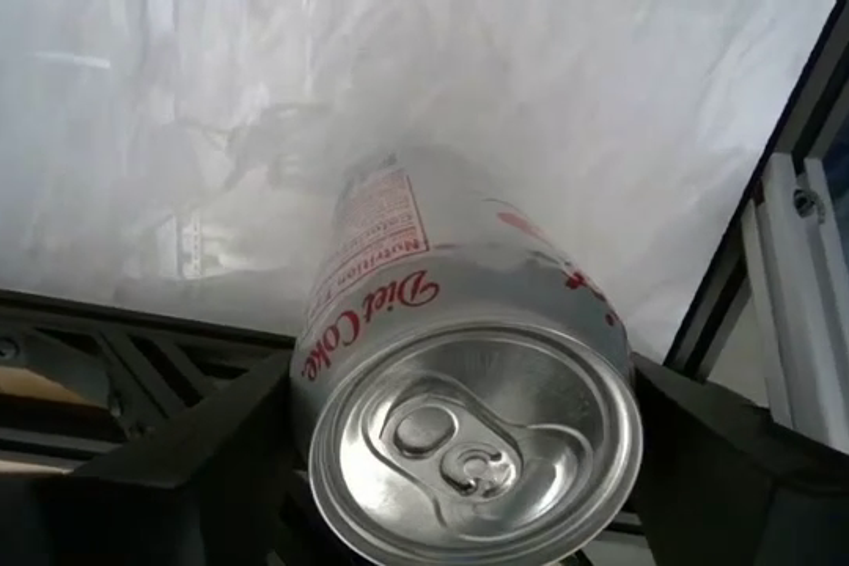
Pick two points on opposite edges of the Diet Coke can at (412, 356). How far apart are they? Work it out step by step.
True span ≈ 5.3 cm
Opposite edges: (294, 356), (631, 356)
Apparent span = 631 − 294 = 337 px
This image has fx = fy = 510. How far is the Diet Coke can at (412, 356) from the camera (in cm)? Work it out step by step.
Depth = focal length × true span ÷ apparent span = 510 × 5.3 ÷ 337 = 8.0 cm
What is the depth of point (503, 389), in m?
0.075
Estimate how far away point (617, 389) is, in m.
0.075
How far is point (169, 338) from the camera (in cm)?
19.5
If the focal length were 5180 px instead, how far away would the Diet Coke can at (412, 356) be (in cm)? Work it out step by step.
Depth = focal length × true span ÷ apparent span = 5180 × 5.3 ÷ 337 = 81.5 cm
